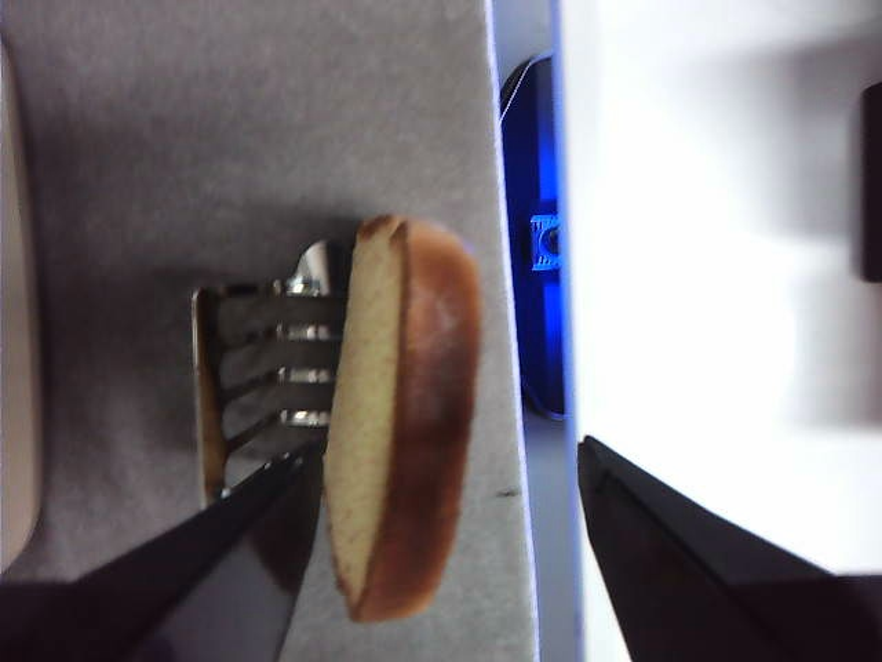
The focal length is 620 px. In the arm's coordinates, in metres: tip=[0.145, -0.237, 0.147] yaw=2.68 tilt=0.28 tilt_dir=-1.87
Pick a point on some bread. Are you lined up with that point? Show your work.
Bread: at (407, 415)
Spot straight below the gripper: (453, 446)
Gap right in the image ≈ -0.010 m
Gap up in the image ≈ 0.007 m
Image right, in the arm's axes = (cos(yaw), sin(yaw)) = (cos(2.68), sin(2.68)) = (-0.895, 0.445)
Image up, in the arm's axes = (-sin(yaw), cos(yaw)) = (-0.445, -0.895)
Move = gap right × image right + gap up × image up = -0.010 × (-0.895, 0.445) + 0.007 × (-0.445, -0.895) = (0.006, -0.011) m
Goal = tip + move = (0.145, -0.237) + (0.006, -0.011) = (0.151, -0.248) m
Length of the move = √(0.006² + (-0.011)²) = 0.013 m
Lined up (within 0.02 m)? 0.013 < 0.02, so yes
